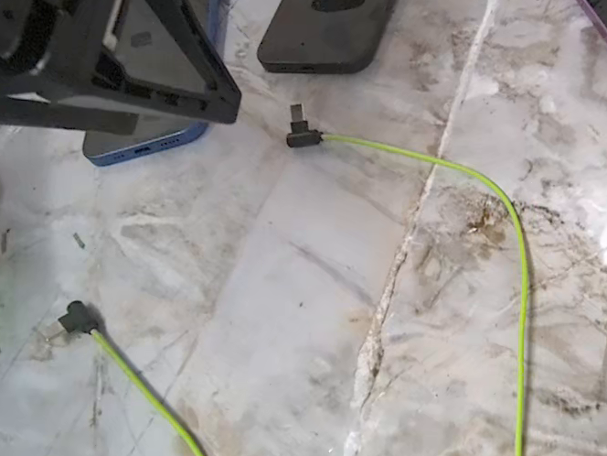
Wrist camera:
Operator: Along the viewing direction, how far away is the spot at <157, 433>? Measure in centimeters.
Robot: From the lens, the spot at <157, 433> is about 28.0 centimeters away.
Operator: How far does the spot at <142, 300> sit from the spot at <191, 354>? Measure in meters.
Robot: As the crow flies, the spot at <191, 354> to the spot at <142, 300> is 0.044 meters.
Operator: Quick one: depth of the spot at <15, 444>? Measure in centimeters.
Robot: The spot at <15, 444> sits 31.0 centimeters from the camera.
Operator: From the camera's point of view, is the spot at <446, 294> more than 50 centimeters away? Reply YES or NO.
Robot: NO
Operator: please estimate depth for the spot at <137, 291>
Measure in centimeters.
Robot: From the viewpoint of this photo, the spot at <137, 291> is 33.0 centimeters away.
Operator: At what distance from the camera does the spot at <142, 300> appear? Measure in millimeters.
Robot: Looking through the camera, the spot at <142, 300> is about 325 millimeters away.
